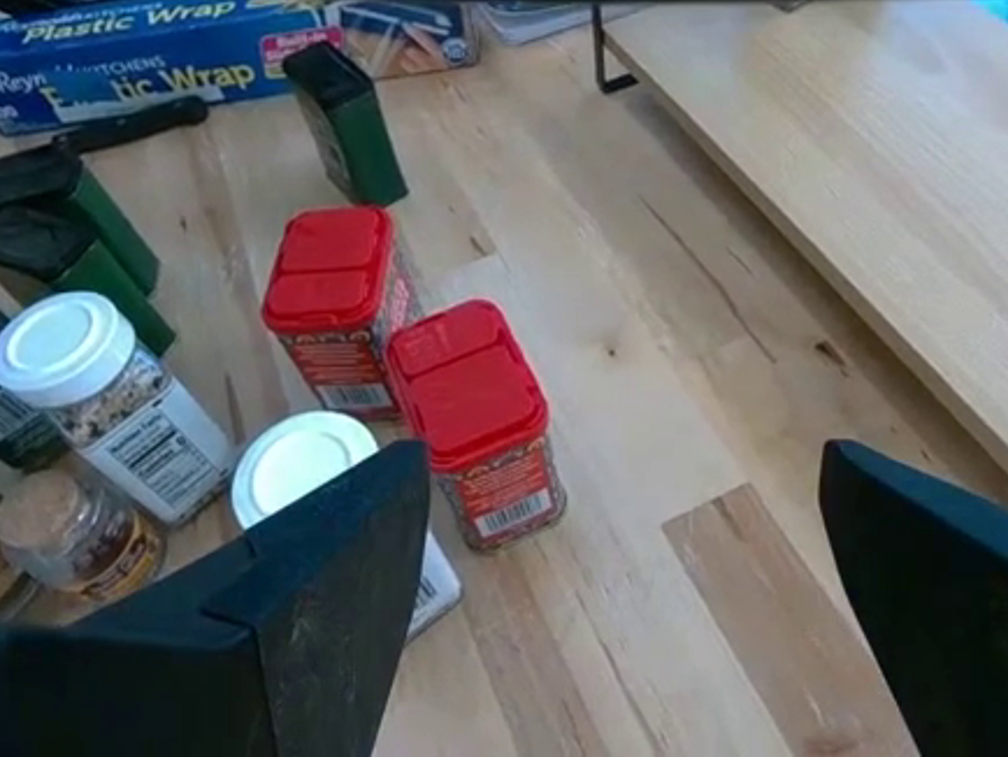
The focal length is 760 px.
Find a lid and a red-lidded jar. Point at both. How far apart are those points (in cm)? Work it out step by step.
Lid: pixel (66, 347), depth ≈ 26.2 cm
Red-lidded jar: pixel (463, 377), depth ≈ 26.8 cm
Offset in the image plane ≈ 13.9 cm
Depth offset = 26.8 − 26.2 = 0.6 cm
Straight-line distance = √(offset in the image plane² + depth offset²) = √(13.9² + 0.6²) = 13.9 cm
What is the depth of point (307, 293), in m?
0.300
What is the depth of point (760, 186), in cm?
36.8
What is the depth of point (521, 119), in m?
0.486
